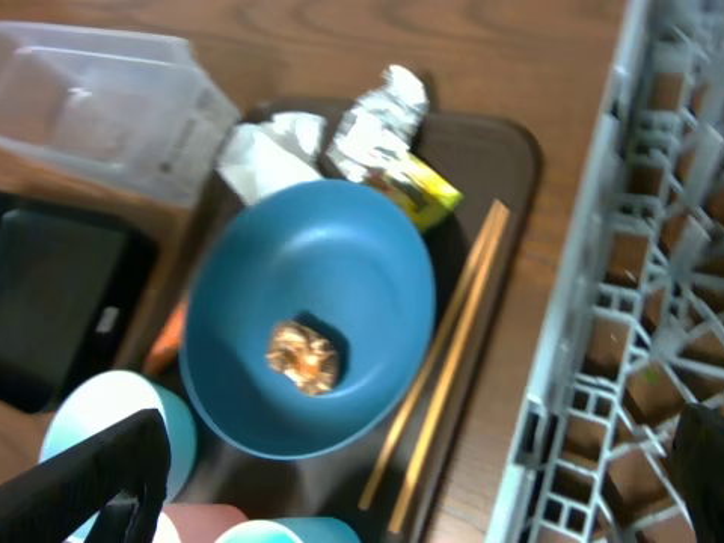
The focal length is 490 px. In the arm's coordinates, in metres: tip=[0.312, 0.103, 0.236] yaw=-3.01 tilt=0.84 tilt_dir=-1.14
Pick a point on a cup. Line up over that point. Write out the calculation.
Cup: pixel (116, 392)
Spot straight below the gripper: (528, 452)
Error right in the picture ≈ -0.334 m
Error up in the picture ≈ 0.044 m
Picture right, in the arm's axes = (cos(yaw), sin(yaw)) = (cos(-3.01), sin(-3.01)) = (-0.991, -0.131)
Picture up, in the arm's axes = (-sin(yaw), cos(yaw)) = (0.131, -0.991)
Move = error right × picture right + error up × picture up = -0.334 × (-0.991, -0.131) + 0.044 × (0.131, -0.991) = (0.337, 0.000) m
New position = tip + move = (0.312, 0.103) + (0.337, 0.000) = (0.649, 0.103) m
Length of the move = √(0.337² + 0.000²) = 0.337 m
Lined up to begin with (within 0.02 m)? 0.337 ≥ 0.02, so no
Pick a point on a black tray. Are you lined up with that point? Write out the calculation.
Black tray: pixel (475, 148)
Spot straight below the gripper: (528, 452)
Error right in the picture ≈ -0.036 m
Error up in the picture ≈ 0.232 m
Picture right, in the arm's axes = (cos(yaw), sin(yaw)) = (cos(-3.01), sin(-3.01)) = (-0.991, -0.131)
Picture up, in the arm's axes = (-sin(yaw), cos(yaw)) = (0.131, -0.991)
Move = error right × picture right + error up × picture up = -0.036 × (-0.991, -0.131) + 0.232 × (0.131, -0.991) = (0.066, -0.225) m
New position = tip + move = (0.312, 0.103) + (0.066, -0.225) = (0.378, -0.122) m
Length of the move = √(0.066² + (-0.225)²) = 0.234 m
Lined up (within 0.02 m)? 0.234 ≥ 0.02, so no
